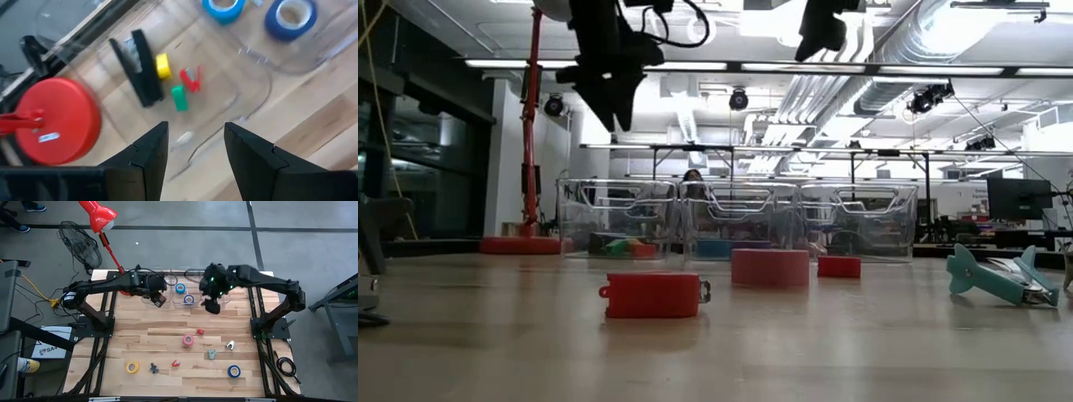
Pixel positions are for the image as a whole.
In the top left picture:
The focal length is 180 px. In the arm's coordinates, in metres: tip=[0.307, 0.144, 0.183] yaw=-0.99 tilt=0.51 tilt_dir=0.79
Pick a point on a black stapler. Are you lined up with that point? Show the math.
Black stapler: pixel (138, 66)
Spot straight below the gripper: (200, 130)
Gap right in the picture ≈ -0.092 m
Gap up in the picture ≈ 0.097 m
Picture right, in the arm's axes = (cos(yaw), sin(yaw)) = (cos(-0.99), sin(-0.99)) = (0.549, -0.836)
Picture up, in the arm's axes = (-sin(yaw), cos(yaw)) = (0.836, 0.549)
Move = gap right · picture right + gap up · picture up = -0.092 · (0.549, -0.836) + 0.097 · (0.836, 0.549) = (0.031, 0.130) m
New position = tip + move = (0.307, 0.144) + (0.031, 0.130) = (0.338, 0.274) m
Distance to move = √(0.031² + 0.130²) = 0.134 m
Lined up (within 0.02 m)? 0.134 ≥ 0.02, so no
